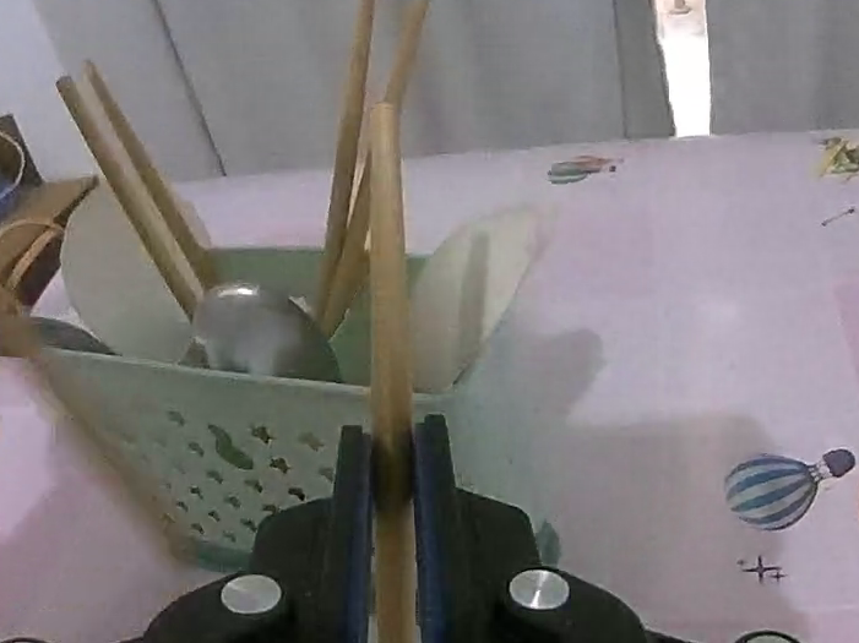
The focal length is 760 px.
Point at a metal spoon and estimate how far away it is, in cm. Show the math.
Position in the image: (255, 331)
Endpoints: (192, 320), (326, 340)
Size in pixels = sqrt((326 - 192)**2 + (340 - 320)**2) = 135 px
True size ~ 4.5 cm
Depth = focal length * true size / size in pixels = 760 * 4.5 / 135 = 25.3 cm
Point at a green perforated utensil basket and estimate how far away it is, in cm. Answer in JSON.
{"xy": [227, 447], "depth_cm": 25.4}
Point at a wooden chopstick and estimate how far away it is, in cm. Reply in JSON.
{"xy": [391, 386], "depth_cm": 12.5}
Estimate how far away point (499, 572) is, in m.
0.085
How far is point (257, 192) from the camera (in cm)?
62.6
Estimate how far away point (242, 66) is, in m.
1.357
